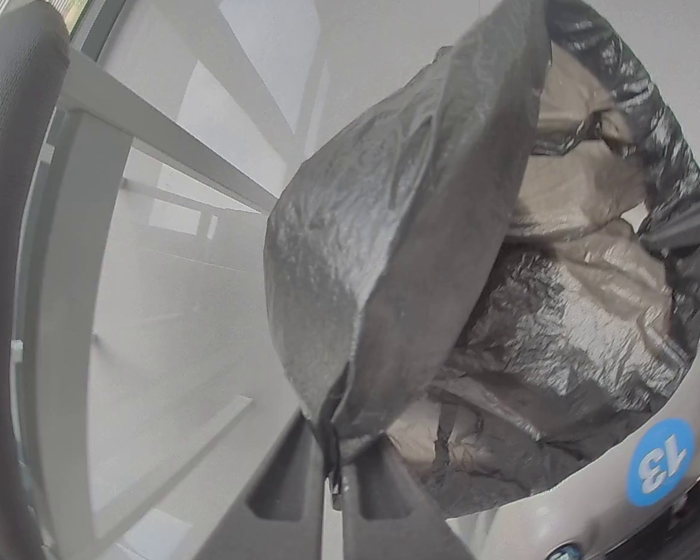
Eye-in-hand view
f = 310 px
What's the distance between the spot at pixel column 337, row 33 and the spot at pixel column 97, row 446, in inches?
40.8
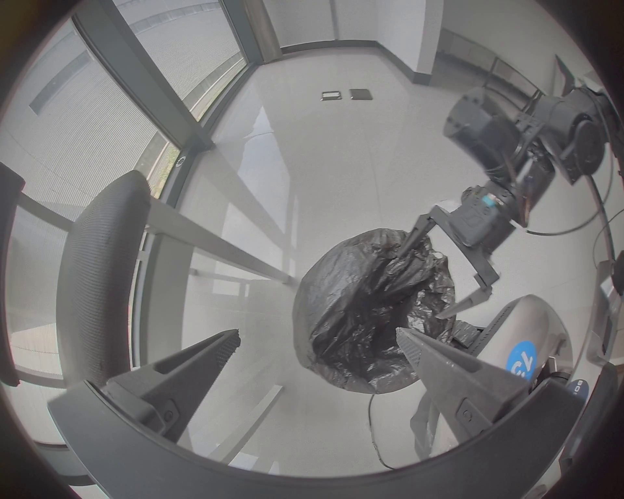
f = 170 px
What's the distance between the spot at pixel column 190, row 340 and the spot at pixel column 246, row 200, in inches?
22.3
